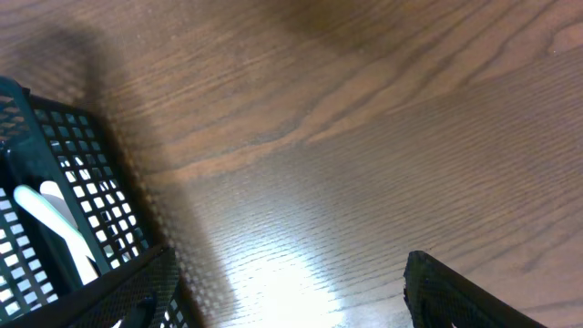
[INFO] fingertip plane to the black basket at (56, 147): 12.6 centimetres.
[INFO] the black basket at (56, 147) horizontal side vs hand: Left.
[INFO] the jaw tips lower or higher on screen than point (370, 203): Lower.
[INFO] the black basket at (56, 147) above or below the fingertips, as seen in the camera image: Above.
